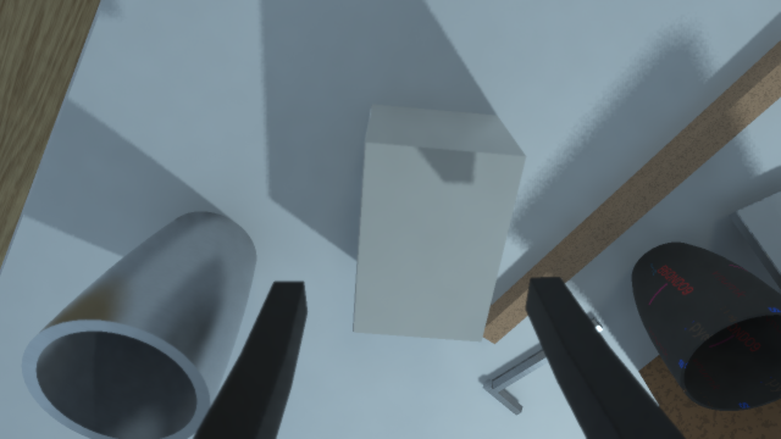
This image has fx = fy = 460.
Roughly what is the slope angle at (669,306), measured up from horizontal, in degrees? about 87 degrees
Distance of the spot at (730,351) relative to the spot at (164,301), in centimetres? about 24 centimeters
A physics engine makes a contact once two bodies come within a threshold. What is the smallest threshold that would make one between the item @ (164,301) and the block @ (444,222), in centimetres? about 5 centimeters
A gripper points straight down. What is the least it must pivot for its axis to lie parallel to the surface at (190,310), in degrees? about 2 degrees
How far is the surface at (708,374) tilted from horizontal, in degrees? about 88 degrees
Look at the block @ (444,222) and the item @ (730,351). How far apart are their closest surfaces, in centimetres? about 8 centimeters
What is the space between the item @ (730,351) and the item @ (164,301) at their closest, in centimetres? about 18 centimeters
